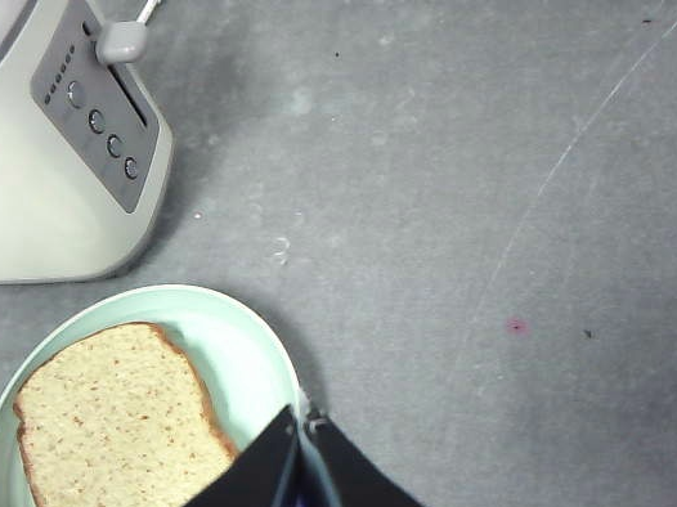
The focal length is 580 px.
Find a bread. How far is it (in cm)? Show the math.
Position in the image: (124, 440)
Endpoints: (26, 475), (206, 392)
Size in pixels = sqrt((206 - 26)^2 + (475 - 392)^2) = 198 px
Physical size ≈ 11.0 cm
Distance from the camera = focal length * physical size / size in pixels = 580 * 11.0 / 198 = 32.2 cm
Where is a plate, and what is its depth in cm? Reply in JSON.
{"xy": [234, 350], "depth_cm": 36.7}
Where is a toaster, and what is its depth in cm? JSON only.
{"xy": [26, 153], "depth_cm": 30.5}
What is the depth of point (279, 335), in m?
0.37
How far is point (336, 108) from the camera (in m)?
0.45
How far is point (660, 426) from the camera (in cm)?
29.7
